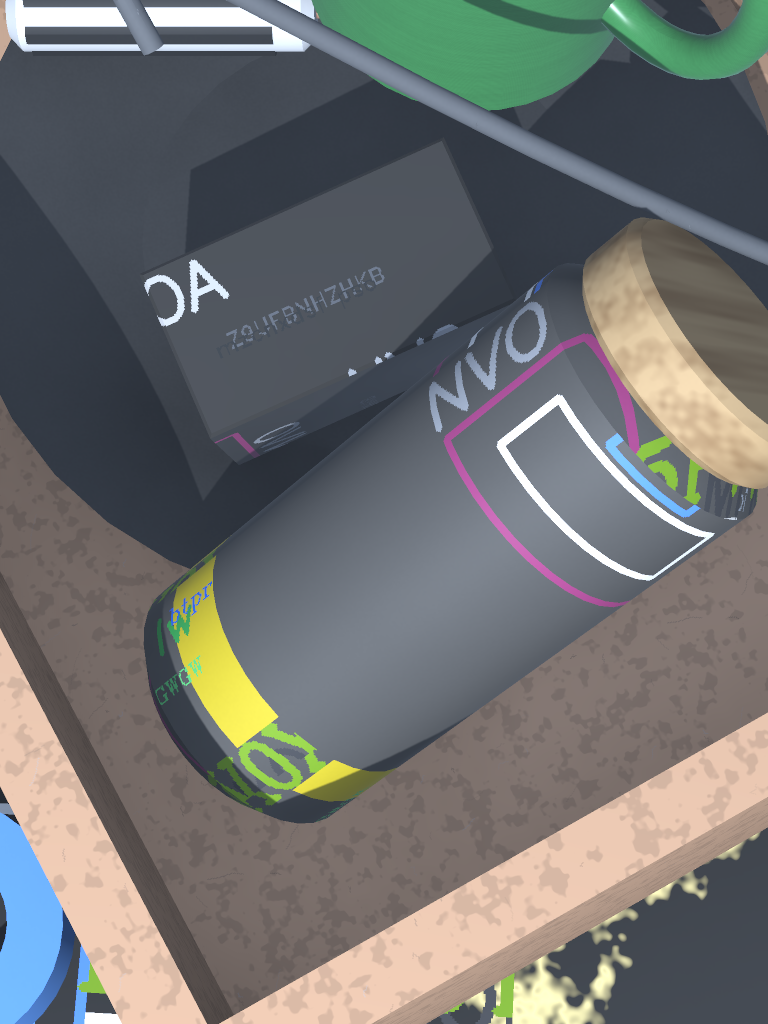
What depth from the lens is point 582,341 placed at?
1.361ft

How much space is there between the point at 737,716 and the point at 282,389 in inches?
5.32

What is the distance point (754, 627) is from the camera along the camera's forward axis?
0.531m

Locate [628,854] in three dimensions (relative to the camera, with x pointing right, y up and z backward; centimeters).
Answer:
(4.4, -6.2, -40.1)

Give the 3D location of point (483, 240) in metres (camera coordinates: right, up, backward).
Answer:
(0.022, 0.060, -0.489)

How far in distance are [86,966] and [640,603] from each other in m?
0.156

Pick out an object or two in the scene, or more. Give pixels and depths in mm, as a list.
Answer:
- box [330,302]: 490 mm
- screwdriver [170,18]: 532 mm

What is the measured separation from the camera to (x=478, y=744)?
52.4 centimetres

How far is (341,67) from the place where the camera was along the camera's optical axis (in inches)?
22.37

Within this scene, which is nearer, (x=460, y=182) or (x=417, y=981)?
(x=417, y=981)

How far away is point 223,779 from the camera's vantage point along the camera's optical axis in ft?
1.519

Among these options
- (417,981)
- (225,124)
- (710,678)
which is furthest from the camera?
(225,124)

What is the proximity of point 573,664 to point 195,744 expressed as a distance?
0.357 feet

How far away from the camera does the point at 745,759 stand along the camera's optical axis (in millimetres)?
405

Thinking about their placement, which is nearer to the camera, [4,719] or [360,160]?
[4,719]

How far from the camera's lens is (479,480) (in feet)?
1.387

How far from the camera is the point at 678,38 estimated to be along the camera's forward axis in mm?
497
